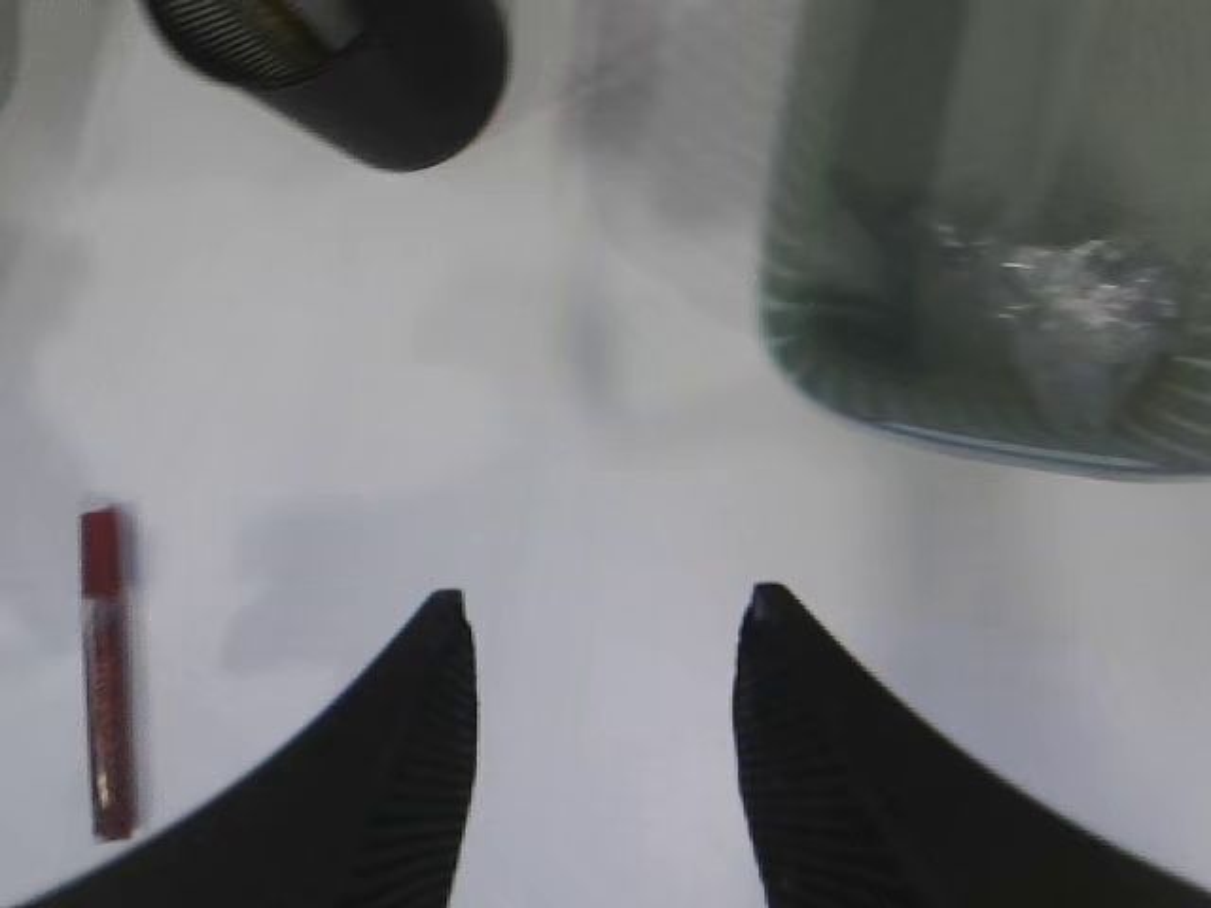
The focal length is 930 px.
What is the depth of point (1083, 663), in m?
0.315
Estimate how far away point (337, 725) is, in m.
0.084
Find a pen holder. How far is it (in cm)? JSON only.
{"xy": [381, 65], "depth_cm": 26.9}
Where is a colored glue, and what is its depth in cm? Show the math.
Position in the image: (106, 670)
Opposite edges: (104, 508), (114, 840)
Size in the image = √((114 - 104)² + (840 - 508)²) = 332 px
Actual size ≈ 13.2 cm
Depth = focal length · actual size / size in the image = 930 · 13.2 / 332 = 37.0 cm
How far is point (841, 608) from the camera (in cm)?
32.8
